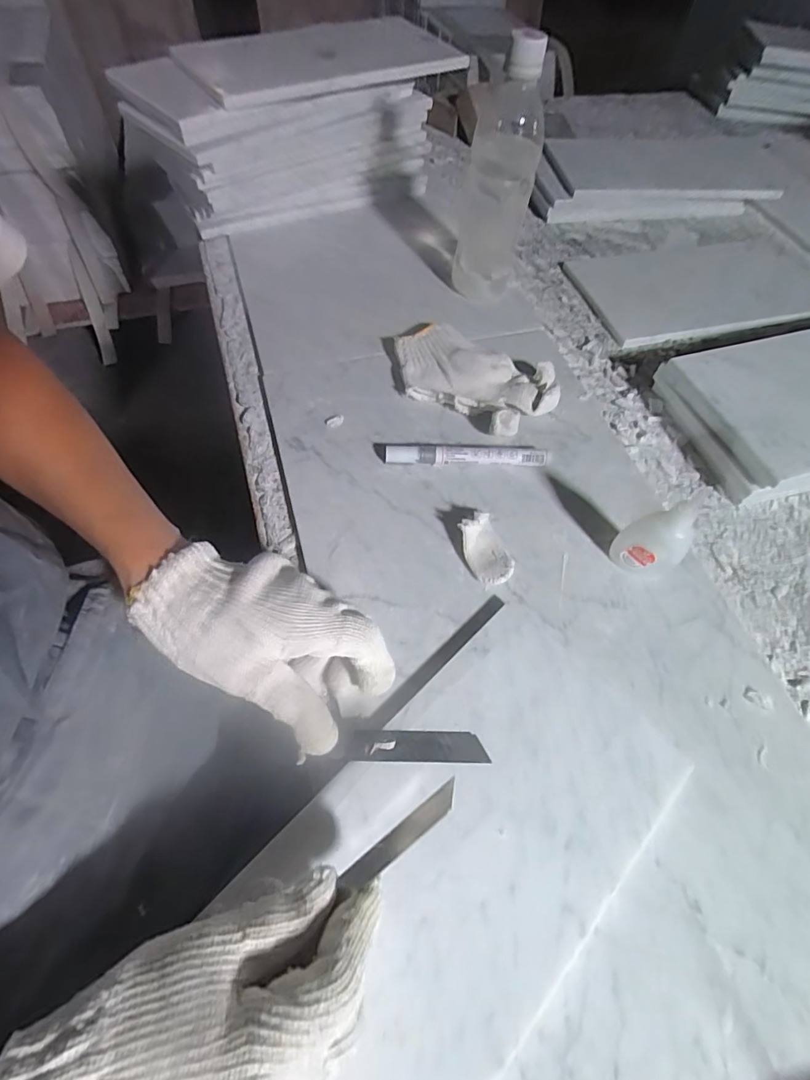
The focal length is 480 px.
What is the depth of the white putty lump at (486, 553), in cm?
37.0
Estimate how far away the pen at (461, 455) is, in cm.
41.7
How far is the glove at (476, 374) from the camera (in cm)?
46.0
